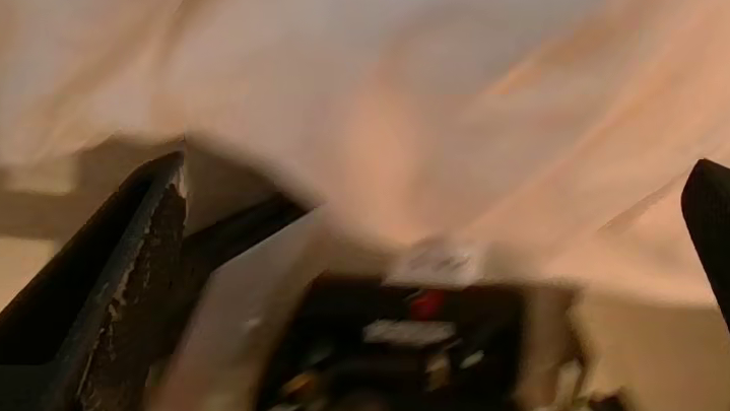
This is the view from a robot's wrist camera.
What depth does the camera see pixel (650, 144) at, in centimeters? 29.3
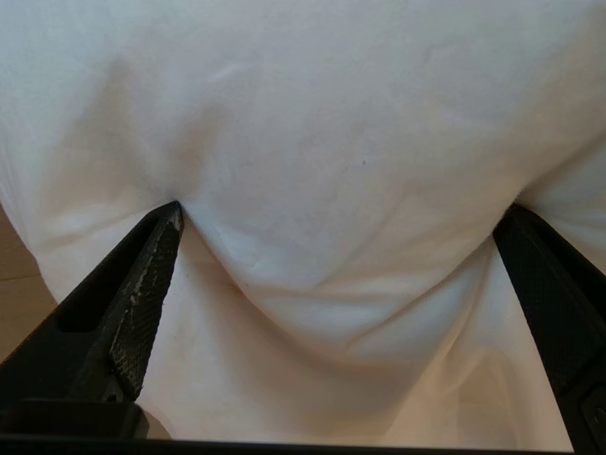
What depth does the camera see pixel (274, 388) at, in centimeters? 16.2
